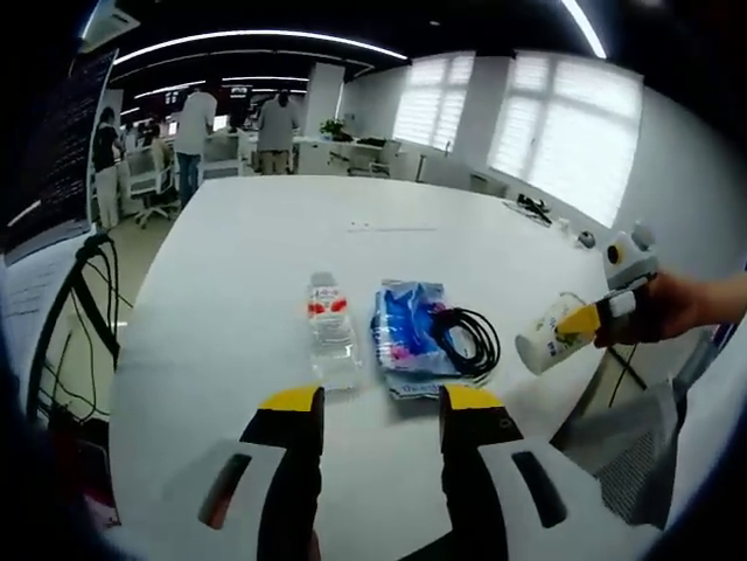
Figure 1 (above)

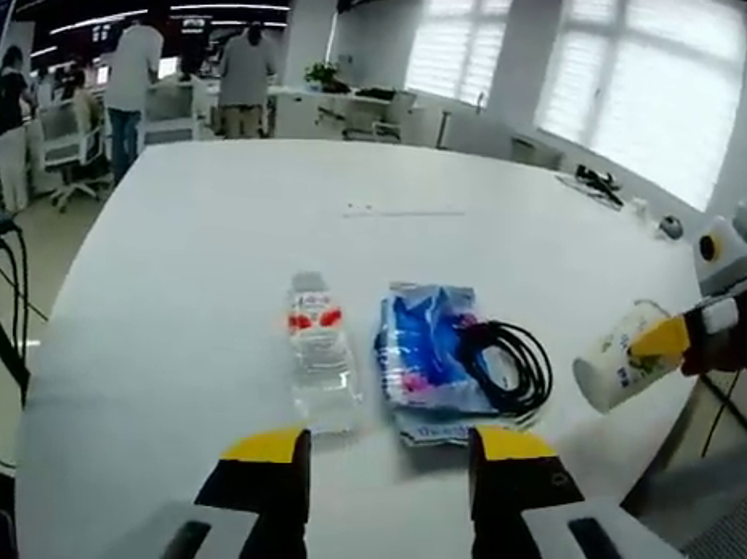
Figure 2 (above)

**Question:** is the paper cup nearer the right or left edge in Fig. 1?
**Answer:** Right

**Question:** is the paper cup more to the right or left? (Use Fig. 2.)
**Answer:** Right

